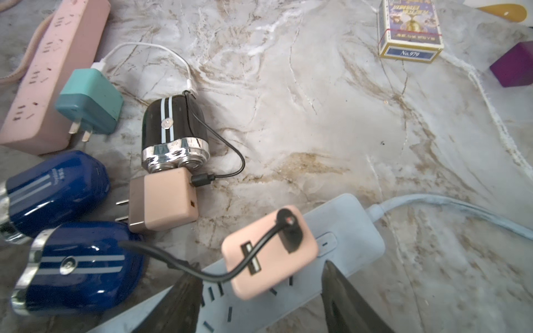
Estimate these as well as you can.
(1) Taking horizontal pixel position as a number rising toward the right, does the teal adapter at (89, 100) score lower than the pale blue power strip at (345, 231)?
A. yes
B. no
Solution: A
(2) With the origin at the teal adapter at (89, 100) and x increasing to the right in the image, is the pale blue power strip at (345, 231)'s x coordinate positive or negative?
A. positive
B. negative
Solution: A
(3) Using top-left origin pixel coordinates, which of the pale blue power strip at (345, 231) or the teal adapter at (89, 100) has the minimum vertical coordinate?
A. the pale blue power strip
B. the teal adapter
Solution: B
